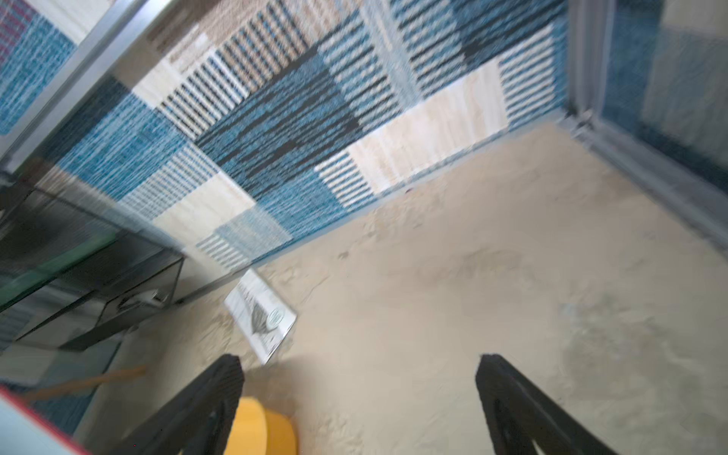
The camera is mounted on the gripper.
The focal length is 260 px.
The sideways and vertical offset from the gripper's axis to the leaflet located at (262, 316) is 17.9 cm to the left and 25.5 cm down.
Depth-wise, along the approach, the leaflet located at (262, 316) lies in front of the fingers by 28.2 cm.
